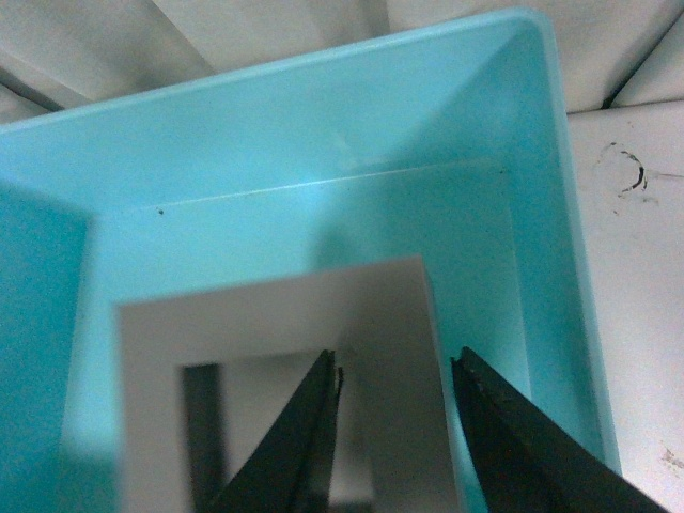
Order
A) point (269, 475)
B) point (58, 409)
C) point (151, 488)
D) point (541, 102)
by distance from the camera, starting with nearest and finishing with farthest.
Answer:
1. point (269, 475)
2. point (151, 488)
3. point (541, 102)
4. point (58, 409)

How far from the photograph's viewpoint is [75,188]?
283 mm

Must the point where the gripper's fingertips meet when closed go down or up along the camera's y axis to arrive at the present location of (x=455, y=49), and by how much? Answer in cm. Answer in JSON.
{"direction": "up", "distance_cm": 10.4}

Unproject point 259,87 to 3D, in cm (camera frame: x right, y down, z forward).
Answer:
(-3.6, -7.6, 18.3)

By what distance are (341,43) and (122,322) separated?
0.457 feet

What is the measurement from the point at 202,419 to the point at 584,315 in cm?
10.9

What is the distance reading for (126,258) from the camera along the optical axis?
1.013 ft

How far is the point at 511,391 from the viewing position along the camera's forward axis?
0.082 metres

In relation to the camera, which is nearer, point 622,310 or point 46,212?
point 622,310

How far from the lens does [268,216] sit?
0.919 feet

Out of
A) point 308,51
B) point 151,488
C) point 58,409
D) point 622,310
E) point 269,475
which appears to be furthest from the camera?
point 58,409

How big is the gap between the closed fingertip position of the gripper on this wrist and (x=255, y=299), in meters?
0.032

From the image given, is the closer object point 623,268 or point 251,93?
point 251,93

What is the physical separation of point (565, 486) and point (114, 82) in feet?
0.754

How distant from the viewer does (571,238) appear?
12.8 centimetres

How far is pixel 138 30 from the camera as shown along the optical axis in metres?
0.181

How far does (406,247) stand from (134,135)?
159mm

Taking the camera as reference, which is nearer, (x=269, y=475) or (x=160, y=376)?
(x=269, y=475)

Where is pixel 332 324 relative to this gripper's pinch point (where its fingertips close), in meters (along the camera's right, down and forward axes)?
(-0.010, -0.008, 0.001)

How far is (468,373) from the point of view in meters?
0.087

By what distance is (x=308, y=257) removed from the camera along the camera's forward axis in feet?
0.873

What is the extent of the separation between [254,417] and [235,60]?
15.2cm

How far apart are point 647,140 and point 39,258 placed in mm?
380

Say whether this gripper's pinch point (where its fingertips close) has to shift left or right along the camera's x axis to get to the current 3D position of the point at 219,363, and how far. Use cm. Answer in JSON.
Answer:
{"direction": "left", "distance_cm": 4.0}

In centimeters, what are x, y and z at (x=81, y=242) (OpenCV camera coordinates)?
(-19.6, -1.5, 31.6)

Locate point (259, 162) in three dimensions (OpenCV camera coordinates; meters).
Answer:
(-0.049, -0.058, 0.249)

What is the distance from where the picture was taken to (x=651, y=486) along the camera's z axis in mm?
198
